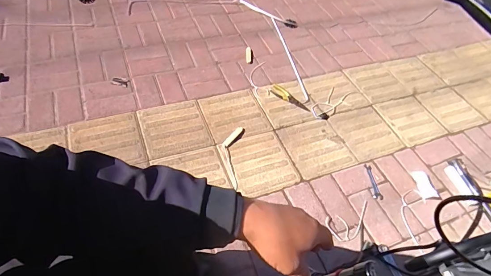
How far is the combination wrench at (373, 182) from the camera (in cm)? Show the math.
Edges: (364, 164), (379, 200)
Actual size parallel to the image plane ~ 14.3 cm
Size in the image = sqrt((379 - 364)**2 + (200 - 164)**2) = 39 px
Focal length ~ 300 px
Distance = focal length * actual size / size in the image = 300 * 14.3 / 39 = 110.0 cm
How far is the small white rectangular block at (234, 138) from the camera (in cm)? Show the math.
Edges: (223, 146), (243, 127)
Actual size parallel to the image plane ~ 10.5 cm
Size in the image = sqrt((243 - 223)**2 + (146 - 127)**2) = 28 px
Distance = focal length * actual size / size in the image = 300 * 10.5 / 28 = 112.5 cm
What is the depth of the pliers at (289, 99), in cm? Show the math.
Edges: (271, 86), (310, 110)
Actual size parallel to the image plane ~ 20.3 cm
Size in the image = sqrt((310 - 271)**2 + (110 - 86)**2) = 46 px
Distance = focal length * actual size / size in the image = 300 * 20.3 / 46 = 132.4 cm
